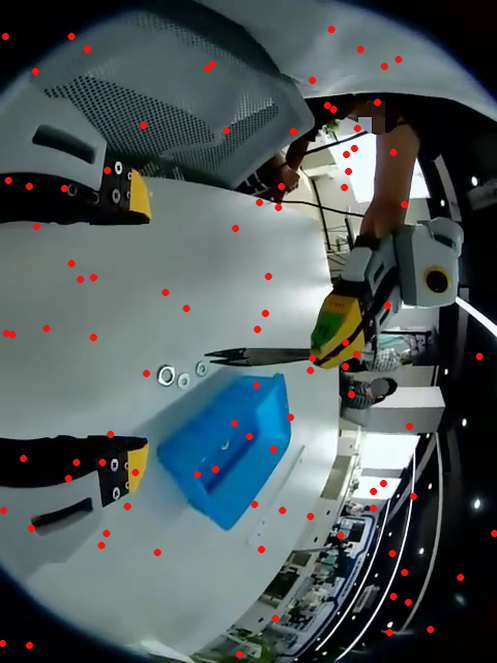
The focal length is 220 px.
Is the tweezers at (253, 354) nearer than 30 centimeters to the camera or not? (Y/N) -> Y.
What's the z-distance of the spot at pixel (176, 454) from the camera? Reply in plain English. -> 15.8 centimeters.
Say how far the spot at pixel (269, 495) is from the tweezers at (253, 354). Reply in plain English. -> Approximately 36.5 centimeters.
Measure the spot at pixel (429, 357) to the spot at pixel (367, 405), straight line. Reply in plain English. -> Roughly 84.7 centimeters in a straight line.
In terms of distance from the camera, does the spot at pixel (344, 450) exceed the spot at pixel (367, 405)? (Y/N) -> Y.
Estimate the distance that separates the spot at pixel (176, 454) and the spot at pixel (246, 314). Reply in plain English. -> ~19.2 centimeters
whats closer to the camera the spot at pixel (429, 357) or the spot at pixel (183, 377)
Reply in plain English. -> It looks like the spot at pixel (183, 377) is nearer.
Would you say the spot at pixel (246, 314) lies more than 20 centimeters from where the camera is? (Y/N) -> Y.
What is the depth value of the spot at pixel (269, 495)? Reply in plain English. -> The depth is 35.3 centimeters.
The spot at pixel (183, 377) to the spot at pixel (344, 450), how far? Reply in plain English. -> 329.3 centimeters or so.
